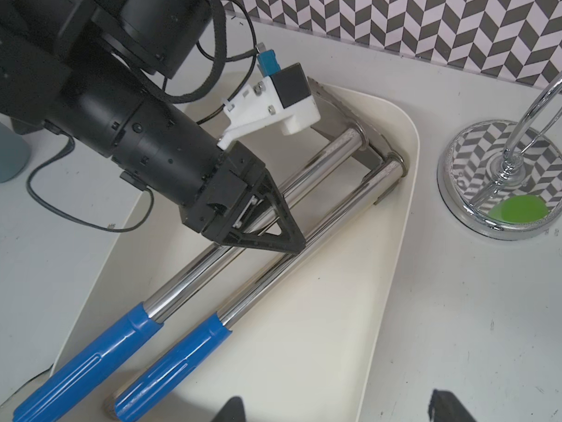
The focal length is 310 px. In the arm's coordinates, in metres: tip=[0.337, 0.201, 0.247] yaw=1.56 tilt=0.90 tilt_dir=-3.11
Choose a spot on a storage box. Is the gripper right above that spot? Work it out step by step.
Storage box: pixel (333, 350)
Where the gripper would land: (326, 390)
Gap right in the picture ≈ 0.007 m
Gap up in the picture ≈ 0.034 m
Picture right, in the arm's axes = (cos(yaw), sin(yaw)) = (cos(1.56), sin(1.56)) = (0.011, 1.000)
Picture up, in the arm's axes = (-sin(yaw), cos(yaw)) = (-1.000, 0.011)
Move = gap right × picture right + gap up × picture up = 0.007 × (0.011, 1.000) + 0.034 × (-1.000, 0.011) = (-0.034, 0.007) m
New position = tip + move = (0.337, 0.201) + (-0.034, 0.007) = (0.303, 0.208) m
Length of the move = √((-0.034)² + 0.007²) = 0.035 m
Lined up (within 0.02 m)? 0.035 ≥ 0.02, so no
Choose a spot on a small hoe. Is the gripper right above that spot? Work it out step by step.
Small hoe: pixel (183, 281)
Where the gripper would land: (326, 390)
Gap right in the picture ≈ -0.129 m
Gap up in the picture ≈ 0.083 m
Picture right, in the arm's axes = (cos(yaw), sin(yaw)) = (cos(1.56), sin(1.56)) = (0.011, 1.000)
Picture up, in the arm's axes = (-sin(yaw), cos(yaw)) = (-1.000, 0.011)
Move = gap right × picture right + gap up × picture up = -0.129 × (0.011, 1.000) + 0.083 × (-1.000, 0.011) = (-0.084, -0.128) m
New position = tip + move = (0.337, 0.201) + (-0.084, -0.128) = (0.253, 0.073) m
Length of the move = √((-0.084)² + (-0.128)²) = 0.153 m
Lined up (within 0.02 m)? 0.153 ≥ 0.02, so no
